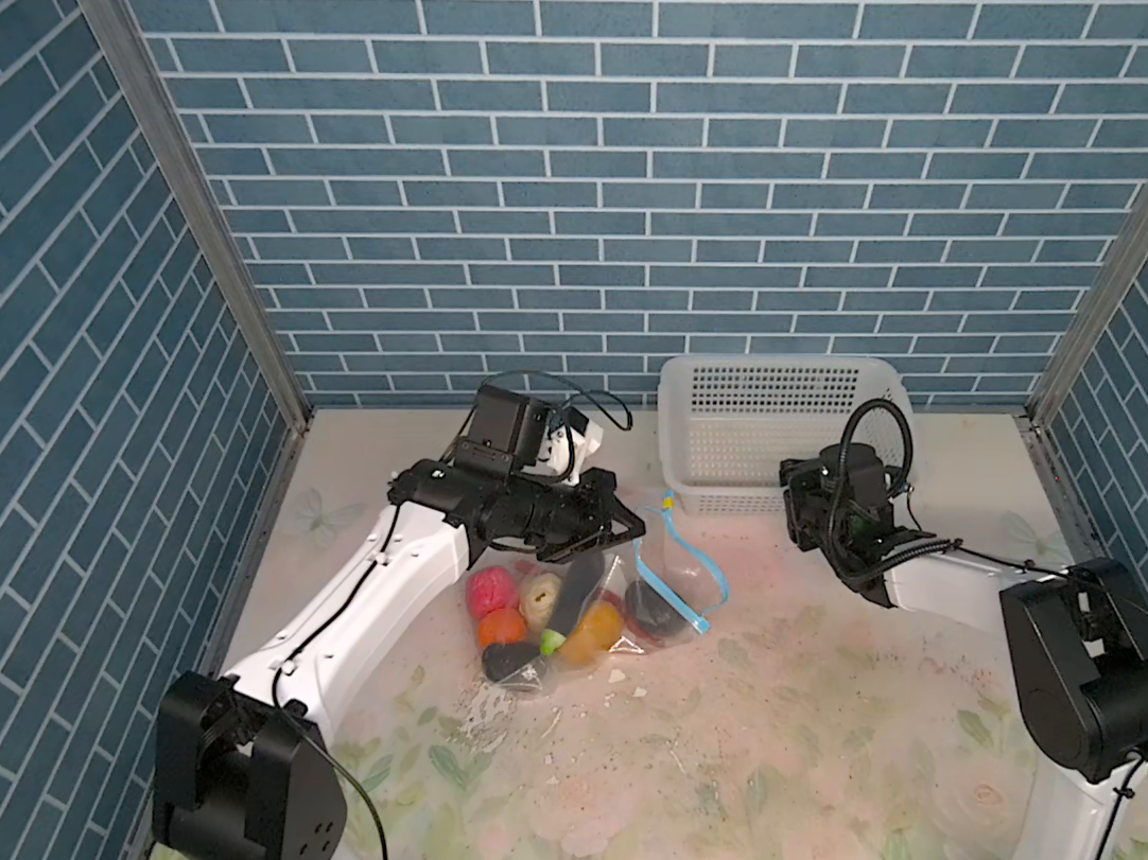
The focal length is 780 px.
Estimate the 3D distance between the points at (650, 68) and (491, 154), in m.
0.220
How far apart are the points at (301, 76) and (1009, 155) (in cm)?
83.8
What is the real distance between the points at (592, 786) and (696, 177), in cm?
73.3
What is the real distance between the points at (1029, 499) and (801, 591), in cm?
39.6
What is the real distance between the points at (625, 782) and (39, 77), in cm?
91.5
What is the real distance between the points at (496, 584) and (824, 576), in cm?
43.3
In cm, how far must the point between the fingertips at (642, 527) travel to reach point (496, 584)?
24.7
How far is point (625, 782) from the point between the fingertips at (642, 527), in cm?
29.5
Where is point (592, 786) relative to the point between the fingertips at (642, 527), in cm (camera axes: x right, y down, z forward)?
-5.5, 29.0, 5.7
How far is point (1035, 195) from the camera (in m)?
0.986
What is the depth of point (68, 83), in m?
0.773
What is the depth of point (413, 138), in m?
0.929
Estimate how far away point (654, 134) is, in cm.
92.3
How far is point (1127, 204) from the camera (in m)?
1.009
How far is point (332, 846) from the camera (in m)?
0.490
